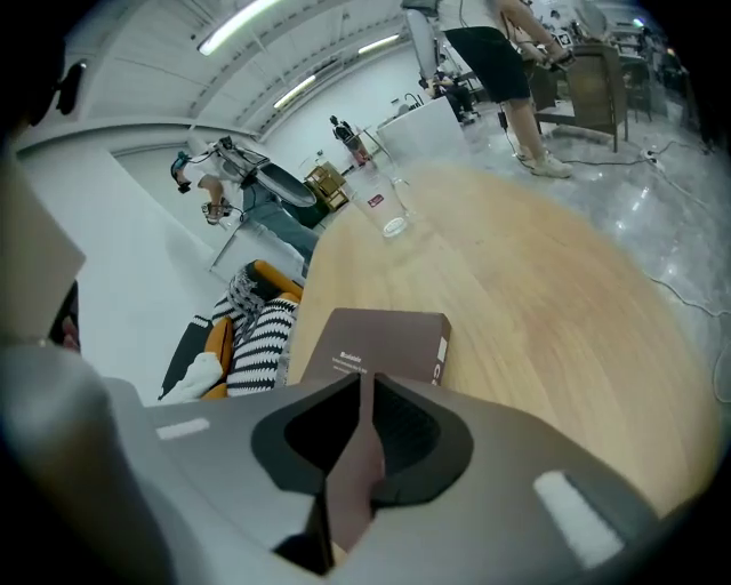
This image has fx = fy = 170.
How far is the spot at (272, 149) from where the picture was taken?
Answer: 347.2 cm
Does the camera see the spot at (251, 169) at a greater distance than the spot at (288, 222)? Yes or no?
Answer: no
Next: the spot at (462, 314) or the spot at (327, 274), which is closer to the camera?
Answer: the spot at (462, 314)
Depth to the spot at (311, 182), please.
Answer: 232.2 cm
